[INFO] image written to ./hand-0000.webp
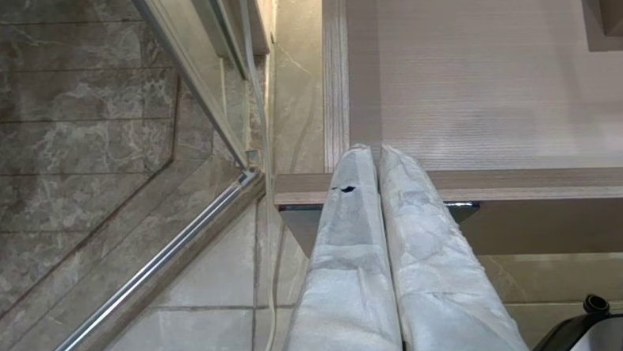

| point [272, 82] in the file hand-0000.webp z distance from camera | 76.6 cm |
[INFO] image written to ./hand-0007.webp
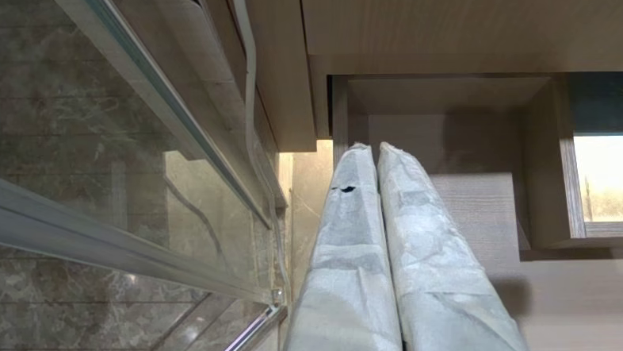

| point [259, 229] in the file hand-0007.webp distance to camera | 80.3 cm |
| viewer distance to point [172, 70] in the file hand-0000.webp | 75.5 cm |
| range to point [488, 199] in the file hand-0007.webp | 69.6 cm |
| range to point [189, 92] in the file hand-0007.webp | 41.5 cm |
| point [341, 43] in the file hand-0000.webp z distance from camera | 34.6 cm |
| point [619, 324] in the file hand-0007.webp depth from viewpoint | 64.8 cm |
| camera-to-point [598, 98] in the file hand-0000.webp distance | 46.2 cm |
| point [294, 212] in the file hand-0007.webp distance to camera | 96.9 cm |
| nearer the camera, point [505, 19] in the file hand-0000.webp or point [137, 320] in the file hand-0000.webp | point [505, 19] in the file hand-0000.webp |
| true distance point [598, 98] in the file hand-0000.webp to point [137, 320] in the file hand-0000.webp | 58.5 cm |
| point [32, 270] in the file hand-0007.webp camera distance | 92.9 cm |
